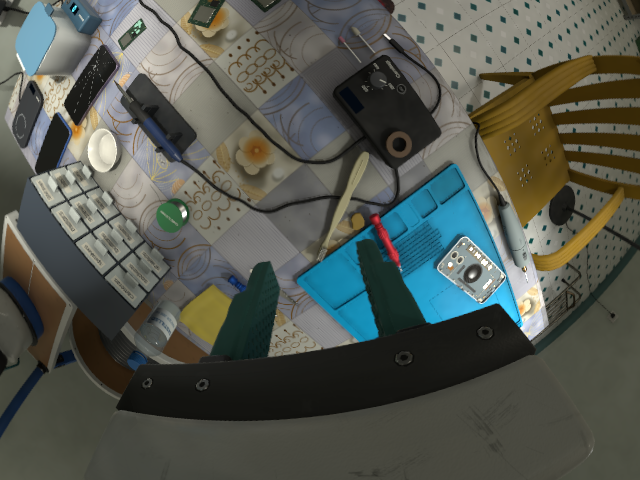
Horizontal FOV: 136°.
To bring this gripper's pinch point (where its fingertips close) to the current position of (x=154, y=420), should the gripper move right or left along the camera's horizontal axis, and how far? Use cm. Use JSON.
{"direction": "left", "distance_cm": 3.9}

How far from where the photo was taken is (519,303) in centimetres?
47.6

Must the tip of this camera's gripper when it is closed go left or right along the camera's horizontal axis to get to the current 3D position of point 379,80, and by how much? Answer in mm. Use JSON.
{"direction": "right", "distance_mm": 72}

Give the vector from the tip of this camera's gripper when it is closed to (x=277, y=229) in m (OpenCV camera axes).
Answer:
(-0.061, -0.030, 0.248)

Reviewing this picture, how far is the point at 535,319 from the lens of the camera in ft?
1.647

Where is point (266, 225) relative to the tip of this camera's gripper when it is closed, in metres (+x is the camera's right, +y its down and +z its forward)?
(-0.078, -0.036, 0.245)

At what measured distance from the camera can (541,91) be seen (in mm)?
370

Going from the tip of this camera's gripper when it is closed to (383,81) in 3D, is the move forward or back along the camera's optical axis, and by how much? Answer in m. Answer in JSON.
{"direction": "forward", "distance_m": 0.121}

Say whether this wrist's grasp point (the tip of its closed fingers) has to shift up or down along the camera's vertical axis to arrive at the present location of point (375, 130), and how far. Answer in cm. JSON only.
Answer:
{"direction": "up", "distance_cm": 15.0}

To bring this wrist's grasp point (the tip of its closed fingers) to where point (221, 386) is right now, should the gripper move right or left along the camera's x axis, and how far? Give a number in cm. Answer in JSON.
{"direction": "left", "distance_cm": 2.2}

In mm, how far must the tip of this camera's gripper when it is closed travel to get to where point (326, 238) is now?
247

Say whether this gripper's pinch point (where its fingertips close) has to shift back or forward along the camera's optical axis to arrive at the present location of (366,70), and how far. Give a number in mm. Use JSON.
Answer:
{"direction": "forward", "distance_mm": 127}

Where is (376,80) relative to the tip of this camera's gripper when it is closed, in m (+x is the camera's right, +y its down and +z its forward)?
(0.068, -0.201, 0.121)

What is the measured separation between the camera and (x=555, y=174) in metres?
0.654

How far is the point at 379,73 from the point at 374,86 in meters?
0.018

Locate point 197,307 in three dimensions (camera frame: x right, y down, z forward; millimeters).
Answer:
(-227, 125, 455)

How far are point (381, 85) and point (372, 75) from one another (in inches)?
0.63

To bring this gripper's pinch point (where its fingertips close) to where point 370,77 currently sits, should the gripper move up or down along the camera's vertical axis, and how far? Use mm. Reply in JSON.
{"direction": "up", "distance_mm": 204}

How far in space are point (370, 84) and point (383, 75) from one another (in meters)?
0.019

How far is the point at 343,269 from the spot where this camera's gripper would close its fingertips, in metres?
0.278
